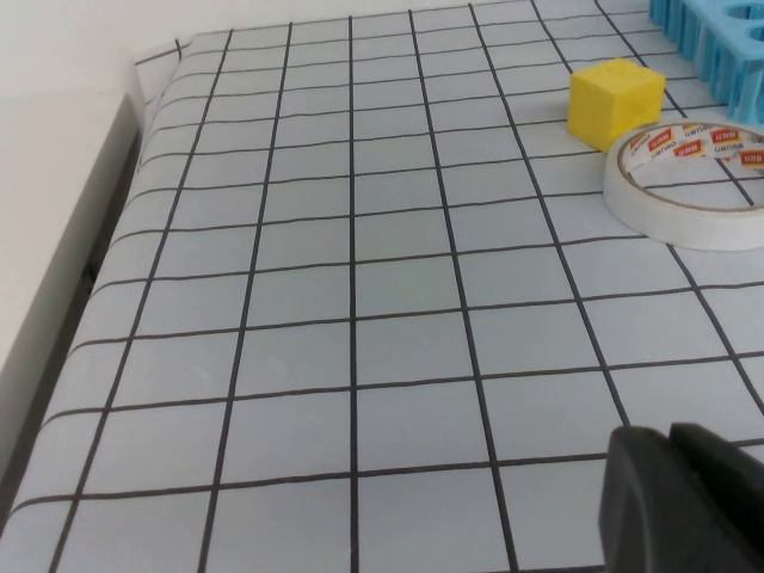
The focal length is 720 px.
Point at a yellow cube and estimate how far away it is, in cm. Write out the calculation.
Location: (614, 100)
Edges: (569, 103), (660, 109)
Size in the image = sqrt((660 - 569)^2 + (109 - 103)^2) = 91 px
Real size: about 4.9 cm
Depth = focal length * real size / size in the image = 720 * 4.9 / 91 = 38.8 cm
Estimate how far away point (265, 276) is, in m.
0.351
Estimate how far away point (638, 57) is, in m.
0.506
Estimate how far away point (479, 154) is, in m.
0.424
